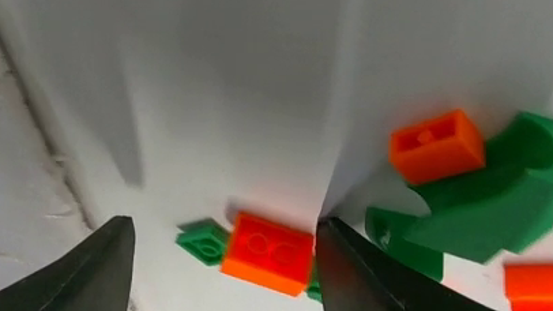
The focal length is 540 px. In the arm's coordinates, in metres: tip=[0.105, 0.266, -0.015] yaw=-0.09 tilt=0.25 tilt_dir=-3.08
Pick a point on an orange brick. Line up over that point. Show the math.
Orange brick: pixel (269, 255)
Spot straight below the gripper: (229, 207)
Gap right in the picture ≈ 0.014 m
Gap up in the picture ≈ -0.006 m
Picture right, in the arm's axes = (cos(yaw), sin(yaw)) = (cos(-0.09), sin(-0.09)) = (0.996, -0.090)
Picture up, in the arm's axes = (-sin(yaw), cos(yaw)) = (0.090, 0.996)
Move = gap right × picture right + gap up × picture up = 0.014 × (0.996, -0.090) + (-0.006) × (0.090, 0.996) = (0.013, -0.007) m
Goal = tip + move = (0.105, 0.266) + (0.013, -0.007) = (0.118, 0.259) m
Length of the move = √(0.013² + (-0.007)²) = 0.015 m
Lined up before the move (within 0.02 m)? 0.015 < 0.02, so yes
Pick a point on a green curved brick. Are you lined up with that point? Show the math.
Green curved brick: pixel (202, 239)
Spot straight below the gripper: (229, 207)
Gap right in the picture ≈ -0.008 m
Gap up in the picture ≈ -0.018 m
Picture right, in the arm's axes = (cos(yaw), sin(yaw)) = (cos(-0.09), sin(-0.09)) = (0.996, -0.090)
Picture up, in the arm's axes = (-sin(yaw), cos(yaw)) = (0.090, 0.996)
Move = gap right × picture right + gap up × picture up = -0.008 × (0.996, -0.090) + (-0.018) × (0.090, 0.996) = (-0.010, -0.017) m
Goal = tip + move = (0.105, 0.266) + (-0.010, -0.017) = (0.095, 0.249) m
Length of the move = √((-0.010)² + (-0.017)²) = 0.01972 m
Lined up (within 0.02 m)? 0.01972 < 0.02, so yes
